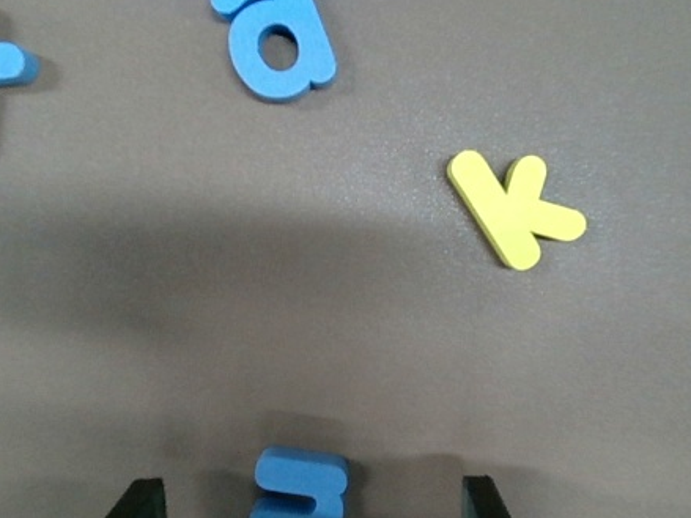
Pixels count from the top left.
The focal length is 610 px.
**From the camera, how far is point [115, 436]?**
0.159 m.

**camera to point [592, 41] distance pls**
0.154 m.

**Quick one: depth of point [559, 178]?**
0.156 m.

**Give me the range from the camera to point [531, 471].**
0.159 m.

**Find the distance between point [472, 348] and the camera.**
0.158 m.

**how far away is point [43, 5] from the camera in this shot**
0.155 m.

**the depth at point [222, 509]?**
0.160 m.

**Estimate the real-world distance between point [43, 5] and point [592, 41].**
0.139 m.

